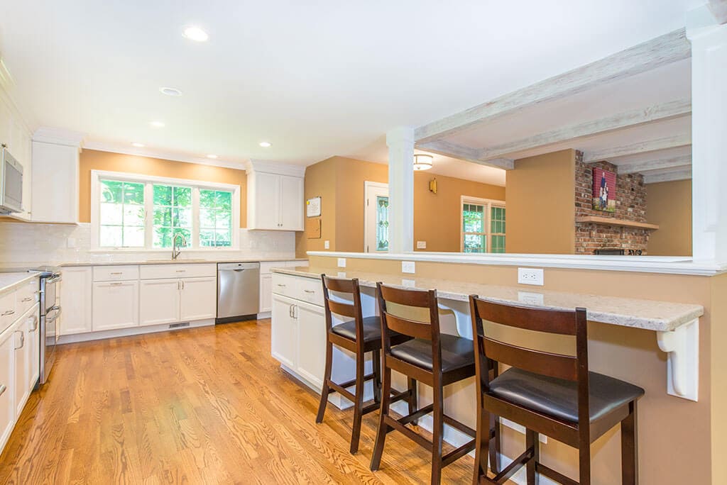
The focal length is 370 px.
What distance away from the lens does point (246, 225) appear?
18.8 feet

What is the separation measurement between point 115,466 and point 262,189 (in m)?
4.19

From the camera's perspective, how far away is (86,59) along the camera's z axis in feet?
8.17

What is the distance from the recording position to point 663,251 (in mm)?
6504

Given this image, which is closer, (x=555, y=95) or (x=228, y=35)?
(x=228, y=35)

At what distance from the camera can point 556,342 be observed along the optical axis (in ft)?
5.36

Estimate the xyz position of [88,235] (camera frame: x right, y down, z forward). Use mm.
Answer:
(-3434, -93, 4559)

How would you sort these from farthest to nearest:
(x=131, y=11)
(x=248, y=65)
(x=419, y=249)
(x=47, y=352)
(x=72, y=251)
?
1. (x=419, y=249)
2. (x=72, y=251)
3. (x=47, y=352)
4. (x=248, y=65)
5. (x=131, y=11)

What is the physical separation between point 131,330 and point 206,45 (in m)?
3.69

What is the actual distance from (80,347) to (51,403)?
163 centimetres

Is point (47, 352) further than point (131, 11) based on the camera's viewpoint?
Yes

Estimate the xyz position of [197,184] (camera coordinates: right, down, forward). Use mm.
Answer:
(-2434, -846, 5340)

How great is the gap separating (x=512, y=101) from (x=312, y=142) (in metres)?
2.39

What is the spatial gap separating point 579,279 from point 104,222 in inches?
209

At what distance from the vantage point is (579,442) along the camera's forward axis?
44.1 inches

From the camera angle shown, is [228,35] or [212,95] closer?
[228,35]

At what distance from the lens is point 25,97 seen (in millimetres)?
3111

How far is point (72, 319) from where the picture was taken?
409 centimetres

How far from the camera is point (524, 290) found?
176 cm

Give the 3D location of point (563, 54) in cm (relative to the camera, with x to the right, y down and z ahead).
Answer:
(133, -125, 243)

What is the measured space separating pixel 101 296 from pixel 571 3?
5.09 metres

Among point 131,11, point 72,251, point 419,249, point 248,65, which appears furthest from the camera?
point 419,249

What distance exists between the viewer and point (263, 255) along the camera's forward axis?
19.4ft
